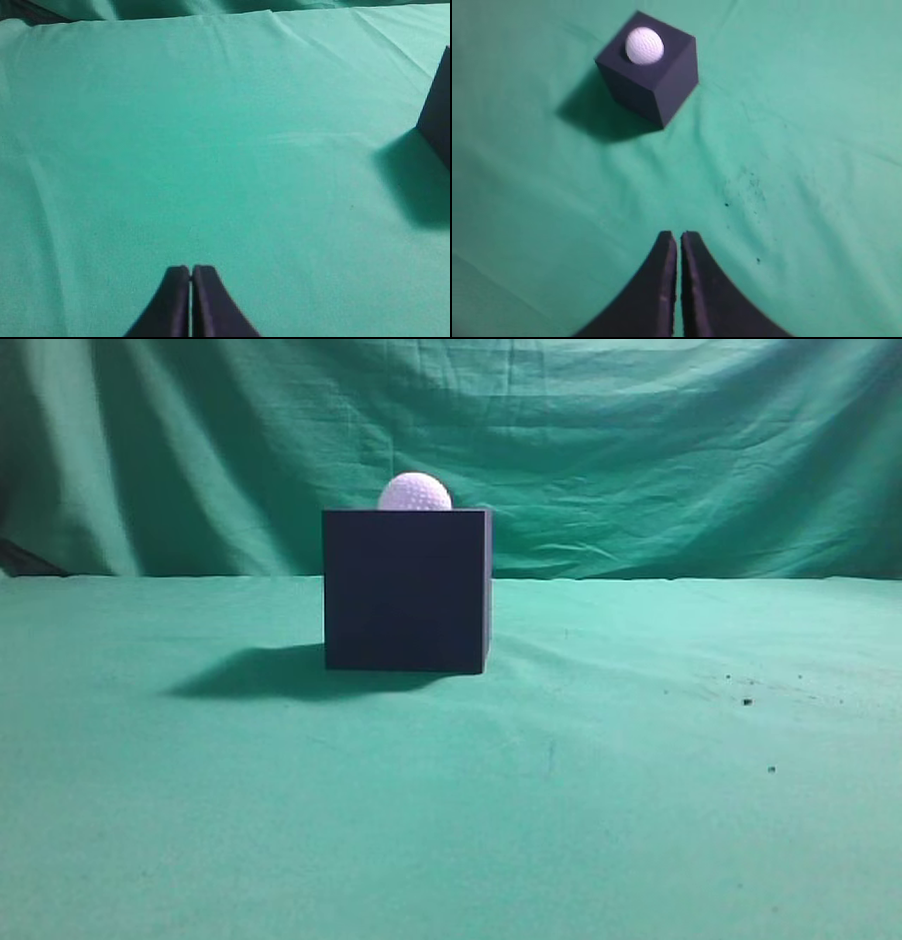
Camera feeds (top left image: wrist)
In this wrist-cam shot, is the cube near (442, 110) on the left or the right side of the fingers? Right.
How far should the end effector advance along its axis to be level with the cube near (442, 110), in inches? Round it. 10 inches in the pointing direction.
